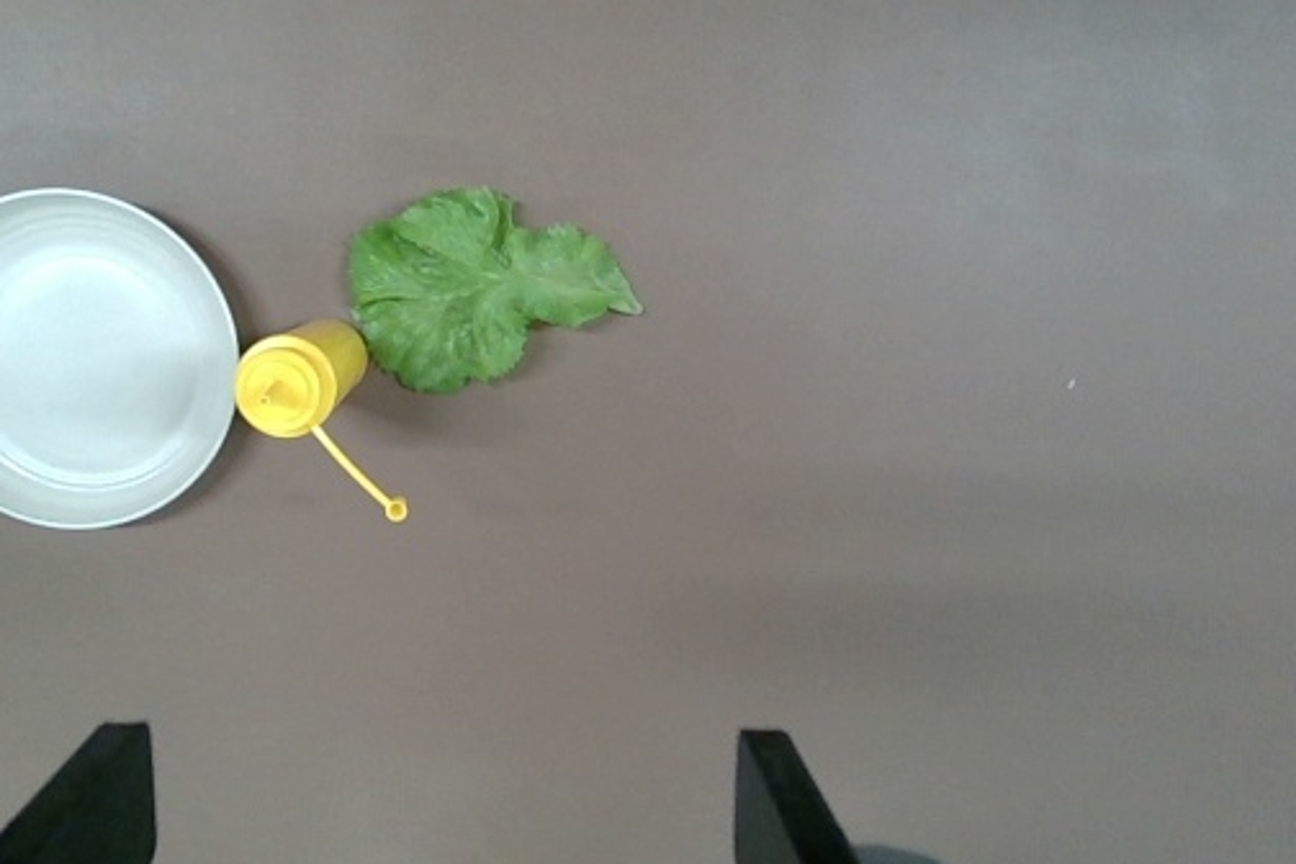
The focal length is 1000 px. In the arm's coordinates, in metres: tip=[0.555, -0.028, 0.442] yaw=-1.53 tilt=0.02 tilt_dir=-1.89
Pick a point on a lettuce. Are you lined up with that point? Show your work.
Lettuce: pixel (477, 284)
Where the gripper would land: (485, 399)
Error right in the image ≈ -0.003 m
Error up in the image ≈ 0.070 m
Image right, in the arm's axes = (cos(yaw), sin(yaw)) = (cos(-1.53), sin(-1.53)) = (0.041, -0.999)
Image up, in the arm's axes = (-sin(yaw), cos(yaw)) = (0.999, 0.041)
Move = error right × image right + error up × image up = -0.003 × (0.041, -0.999) + 0.070 × (0.999, 0.041) = (0.070, 0.006) m
New position = tip + move = (0.555, -0.028) + (0.070, 0.006) = (0.625, -0.022) m
Distance to move = √(0.070² + 0.006²) = 0.070 m
Lined up (within 0.02 m)? 0.070 ≥ 0.02, so no
